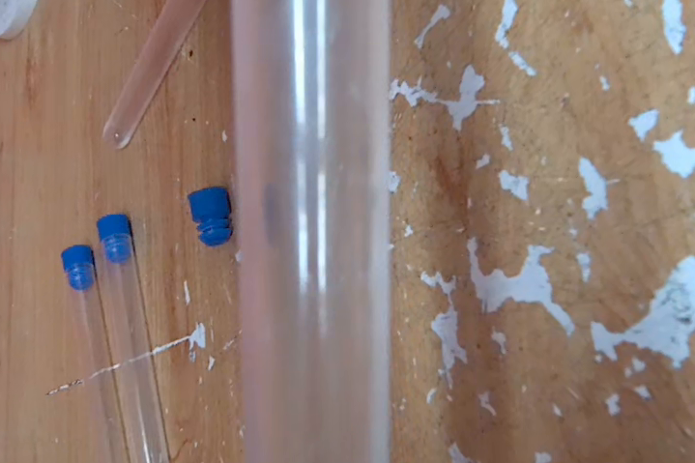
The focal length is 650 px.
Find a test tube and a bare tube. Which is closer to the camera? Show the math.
Test tube: at (136, 380), depth ~ 31.7 cm
Bare tube: at (304, 264), depth ~ 6.6 cm
Comparison: 6.6 < 31.7
Closer: bare tube
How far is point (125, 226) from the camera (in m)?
0.329
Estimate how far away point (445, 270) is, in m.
0.191
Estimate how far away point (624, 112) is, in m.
0.156
